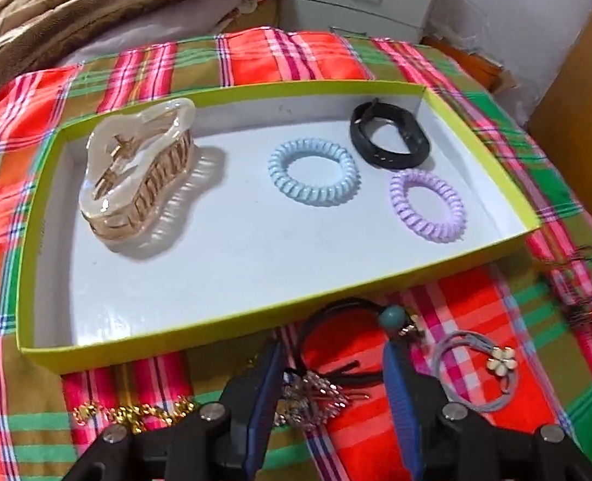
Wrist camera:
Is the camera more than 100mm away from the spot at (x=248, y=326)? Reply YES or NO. YES.
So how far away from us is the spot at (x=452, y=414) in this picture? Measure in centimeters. 6.9cm.
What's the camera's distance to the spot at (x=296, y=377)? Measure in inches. 5.3in.
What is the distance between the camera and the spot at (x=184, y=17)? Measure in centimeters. 48.7cm.
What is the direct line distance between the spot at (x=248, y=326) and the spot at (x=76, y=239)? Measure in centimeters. 11.8cm.
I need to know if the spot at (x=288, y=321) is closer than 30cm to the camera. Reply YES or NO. YES.
